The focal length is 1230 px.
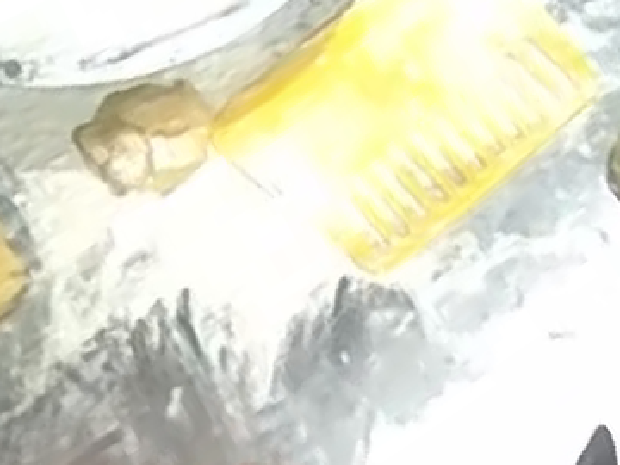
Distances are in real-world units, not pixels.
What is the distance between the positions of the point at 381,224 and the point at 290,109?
0.07m

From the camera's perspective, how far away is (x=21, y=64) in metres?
0.51

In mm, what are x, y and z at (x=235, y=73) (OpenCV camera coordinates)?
(-36, -78, 598)

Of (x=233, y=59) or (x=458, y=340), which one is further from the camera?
(x=233, y=59)

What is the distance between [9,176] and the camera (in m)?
0.58

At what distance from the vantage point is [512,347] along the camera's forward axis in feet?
1.77

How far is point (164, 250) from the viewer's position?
56.4 cm

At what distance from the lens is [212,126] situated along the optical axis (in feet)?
1.90

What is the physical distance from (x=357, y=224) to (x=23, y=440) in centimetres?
17.4

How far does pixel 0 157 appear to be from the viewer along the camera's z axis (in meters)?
0.59

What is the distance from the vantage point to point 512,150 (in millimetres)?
564

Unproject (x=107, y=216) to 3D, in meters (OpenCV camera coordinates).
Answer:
(-0.093, -0.008, 0.571)

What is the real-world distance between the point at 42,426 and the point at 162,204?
4.43 inches

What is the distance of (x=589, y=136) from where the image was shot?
56.6cm

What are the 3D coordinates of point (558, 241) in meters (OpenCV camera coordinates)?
(0.113, 0.004, 0.551)

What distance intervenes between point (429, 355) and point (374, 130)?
0.360 feet

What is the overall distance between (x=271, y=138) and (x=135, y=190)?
6.7 cm

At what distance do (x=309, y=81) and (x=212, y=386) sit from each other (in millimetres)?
151

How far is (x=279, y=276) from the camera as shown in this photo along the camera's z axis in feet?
1.82
